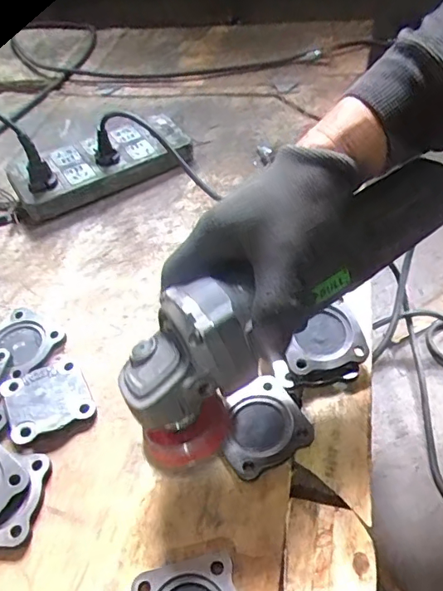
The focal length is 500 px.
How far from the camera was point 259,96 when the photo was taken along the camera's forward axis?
2.335 feet

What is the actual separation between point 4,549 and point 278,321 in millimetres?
261

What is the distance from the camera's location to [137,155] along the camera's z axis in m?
0.62

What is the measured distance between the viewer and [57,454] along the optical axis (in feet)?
1.34

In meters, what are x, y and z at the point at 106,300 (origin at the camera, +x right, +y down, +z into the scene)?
(-0.119, 0.006, 0.514)

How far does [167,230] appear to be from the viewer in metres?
0.57

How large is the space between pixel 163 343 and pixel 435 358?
1.202 ft

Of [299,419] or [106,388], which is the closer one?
[299,419]

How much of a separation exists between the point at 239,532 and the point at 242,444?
0.06 meters

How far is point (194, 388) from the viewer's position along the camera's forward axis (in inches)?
11.88

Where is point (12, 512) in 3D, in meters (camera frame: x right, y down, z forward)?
(-0.156, 0.162, 0.372)

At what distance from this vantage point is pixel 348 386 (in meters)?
0.42

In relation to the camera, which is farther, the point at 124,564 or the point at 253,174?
the point at 253,174

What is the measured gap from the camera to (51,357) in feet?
1.54

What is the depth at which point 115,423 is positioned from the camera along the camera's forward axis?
0.42 m

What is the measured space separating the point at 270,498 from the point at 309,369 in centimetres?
10.5

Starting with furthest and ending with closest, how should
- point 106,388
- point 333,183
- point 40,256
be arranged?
point 40,256
point 106,388
point 333,183

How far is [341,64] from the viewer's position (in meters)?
0.71

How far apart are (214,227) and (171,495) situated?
8.05 inches

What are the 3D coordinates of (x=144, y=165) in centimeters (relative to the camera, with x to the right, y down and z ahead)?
(-9.5, -16.1, 61.6)

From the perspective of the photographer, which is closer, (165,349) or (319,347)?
(165,349)

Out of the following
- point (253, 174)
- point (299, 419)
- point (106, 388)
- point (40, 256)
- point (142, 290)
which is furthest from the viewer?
point (253, 174)

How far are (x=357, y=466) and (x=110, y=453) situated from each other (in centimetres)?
19.4
